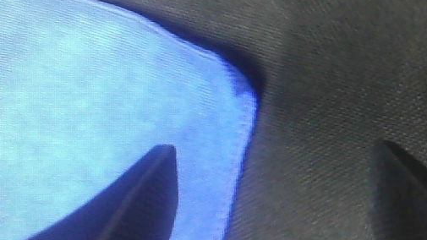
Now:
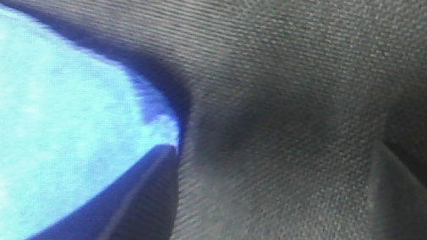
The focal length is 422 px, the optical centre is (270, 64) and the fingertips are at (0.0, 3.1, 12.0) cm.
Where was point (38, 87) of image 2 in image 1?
[144, 70]
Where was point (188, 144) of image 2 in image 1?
[261, 118]
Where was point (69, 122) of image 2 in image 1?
[167, 98]
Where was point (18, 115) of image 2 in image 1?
[126, 92]
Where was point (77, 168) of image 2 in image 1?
[172, 135]
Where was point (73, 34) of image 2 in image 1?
[174, 30]
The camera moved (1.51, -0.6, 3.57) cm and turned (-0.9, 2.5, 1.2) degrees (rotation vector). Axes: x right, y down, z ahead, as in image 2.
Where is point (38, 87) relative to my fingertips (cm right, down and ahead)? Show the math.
Match in image 1: (144, 70)
Lens distortion: small
With the camera's turn undone = (144, 70) rotated by (0.9, -2.5, -1.2) degrees = (124, 66)
Shift in x = 124 - 38 = 86 px
Pixels from centre = 124 - 270 = -146 px
Depth = (focal length × move right - pixels from centre × move ahead) / shift = (422 × 1.51 - (-146) × 3.57) / 86 = (637.22 - (-521.22)) / 86 = 1158.44 / 86 = 13.5 cm
Right of the camera = (x - centre x) × depth / focal length = (38 - 270) × 13.5 / 422 = -7.4 cm
Down from the camera = (y - centre y) × depth / focal length = (87 - 64) × 13.5 / 422 = 0.7 cm
From the fingertips = (right, down, depth) - fingertips = (-7.4, 0.7, 13.5) - (0.0, 3.1, 12.0) = (-7.4, -2.4, 1.5) cm
Is that point where the fingertips would close? no
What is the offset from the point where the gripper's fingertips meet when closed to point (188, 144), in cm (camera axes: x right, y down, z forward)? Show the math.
Match in image 1: (261, 118)
Lens distortion: small
With the camera's turn undone = (261, 118) rotated by (0.9, -2.5, -1.2) degrees = (244, 112)
Shift in x = 244 - 188 = 56 px
Pixels from centre = 244 - 270 = -26 px
Depth = (focal length × move right - pixels from centre × move ahead) / shift = (422 × 1.51 - (-26) × 3.57) / 56 = (637.22 - (-92.82)) / 56 = 730.04 / 56 = 13.0 cm
Right of the camera = (x - centre x) × depth / focal length = (188 - 270) × 13.0 / 422 = -2.5 cm
Down from the camera = (y - centre y) × depth / focal length = (144 - 64) × 13.0 / 422 = 2.5 cm
From the fingertips = (right, down, depth) - fingertips = (-2.5, 2.5, 13.0) - (0.0, 3.1, 12.0) = (-2.5, -0.6, 1.0) cm
Is that point where the fingertips would close? maybe
